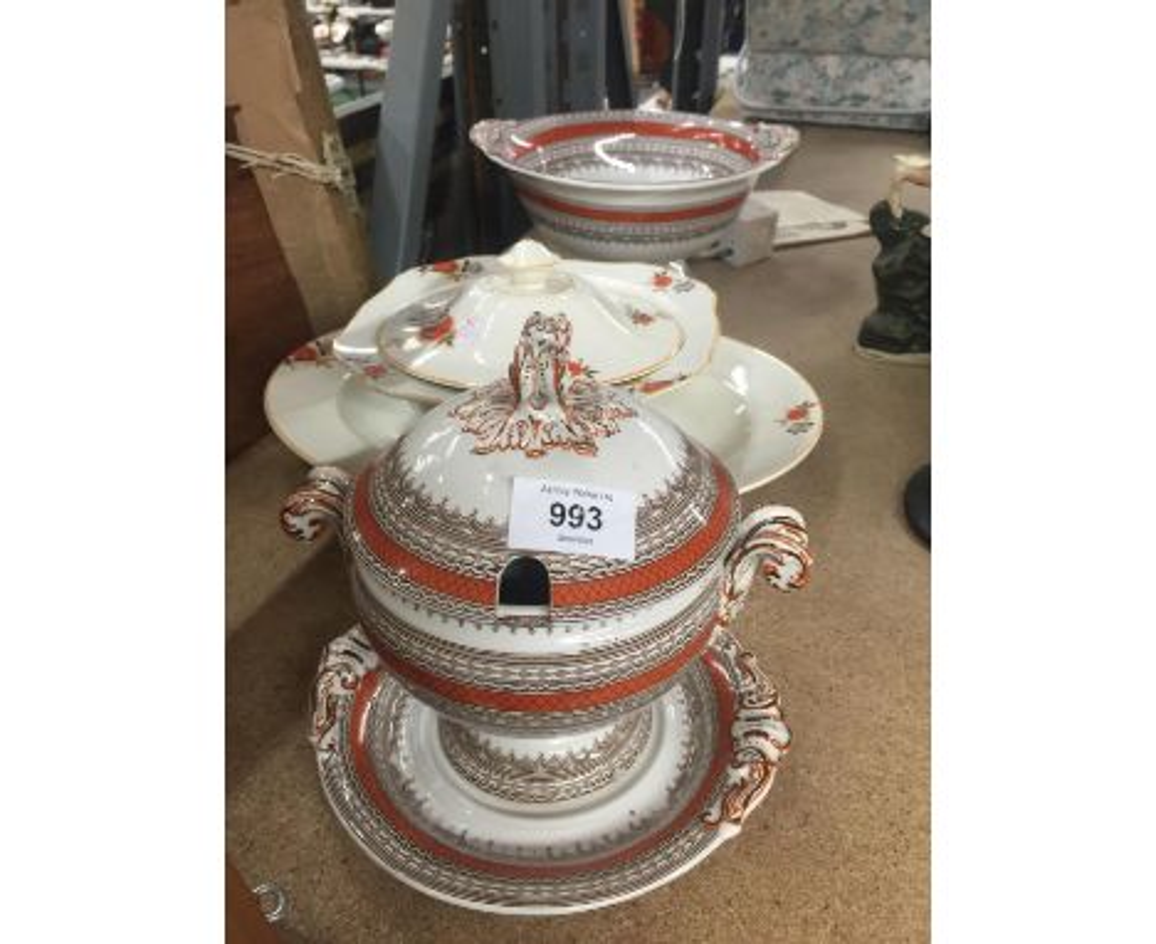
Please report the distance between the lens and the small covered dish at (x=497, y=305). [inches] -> Around 30.6 inches
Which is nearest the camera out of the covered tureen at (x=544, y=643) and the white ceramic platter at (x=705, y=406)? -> The covered tureen
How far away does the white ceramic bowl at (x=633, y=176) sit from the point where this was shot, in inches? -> Around 43.6 inches
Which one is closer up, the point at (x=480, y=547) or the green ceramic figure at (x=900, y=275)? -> The point at (x=480, y=547)
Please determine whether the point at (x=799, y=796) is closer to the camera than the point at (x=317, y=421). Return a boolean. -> True
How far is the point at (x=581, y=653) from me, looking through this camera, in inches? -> Around 22.0 inches
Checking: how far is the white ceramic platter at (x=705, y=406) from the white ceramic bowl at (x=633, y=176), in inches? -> Around 12.8 inches
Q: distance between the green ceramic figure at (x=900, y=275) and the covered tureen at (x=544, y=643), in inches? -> Around 26.5 inches
